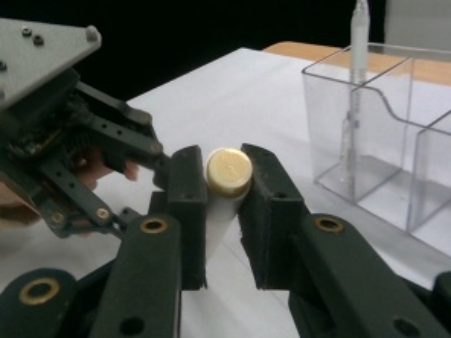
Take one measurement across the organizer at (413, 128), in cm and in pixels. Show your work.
True size ≈ 12.2 cm
Opposite edges: (409, 47), (409, 233)
Size in pixels = 233 − 47 = 186 px
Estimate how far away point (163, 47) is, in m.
1.10
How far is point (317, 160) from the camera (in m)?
0.27
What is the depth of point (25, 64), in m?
0.15
